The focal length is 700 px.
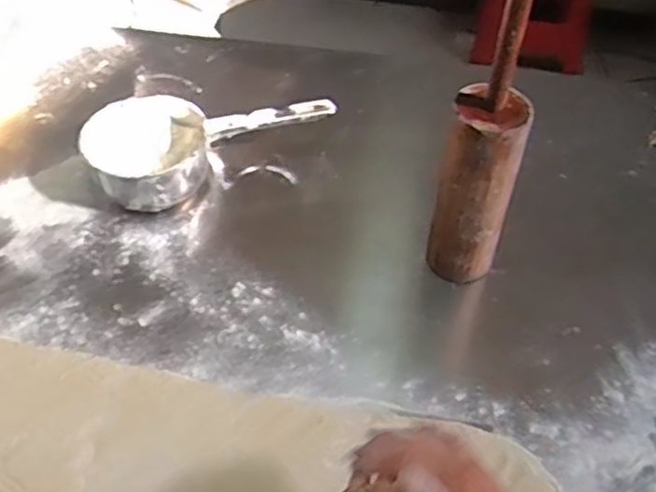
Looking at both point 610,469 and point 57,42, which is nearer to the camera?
point 610,469

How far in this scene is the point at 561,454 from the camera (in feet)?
2.433

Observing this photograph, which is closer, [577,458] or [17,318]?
[577,458]

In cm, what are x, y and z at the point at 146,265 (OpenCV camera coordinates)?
(-23.1, 2.5, 89.0)

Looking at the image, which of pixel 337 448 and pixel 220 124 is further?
pixel 220 124

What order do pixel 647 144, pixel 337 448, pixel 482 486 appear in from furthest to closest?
pixel 647 144, pixel 337 448, pixel 482 486

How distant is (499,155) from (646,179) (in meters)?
0.446

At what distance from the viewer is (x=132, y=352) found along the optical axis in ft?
2.634

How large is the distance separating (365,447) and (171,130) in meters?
0.635

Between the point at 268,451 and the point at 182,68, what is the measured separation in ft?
2.533

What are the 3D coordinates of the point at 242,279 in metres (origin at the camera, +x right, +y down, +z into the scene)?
(-0.107, 0.042, 0.877)

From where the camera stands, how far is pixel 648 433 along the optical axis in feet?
2.502

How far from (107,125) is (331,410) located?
0.488 meters

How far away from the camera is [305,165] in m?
1.022

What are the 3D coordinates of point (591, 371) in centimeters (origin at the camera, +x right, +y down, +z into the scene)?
(30.2, 14.4, 81.4)

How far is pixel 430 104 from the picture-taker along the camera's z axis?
127.1 centimetres

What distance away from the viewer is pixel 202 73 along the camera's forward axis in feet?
4.037

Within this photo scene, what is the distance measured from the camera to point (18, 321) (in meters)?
0.828

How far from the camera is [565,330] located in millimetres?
855

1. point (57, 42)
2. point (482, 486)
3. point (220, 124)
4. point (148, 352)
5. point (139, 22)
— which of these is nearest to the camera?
point (482, 486)

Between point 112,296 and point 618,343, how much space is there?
61.2cm

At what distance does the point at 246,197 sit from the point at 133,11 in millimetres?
830

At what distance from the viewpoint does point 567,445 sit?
75.0cm
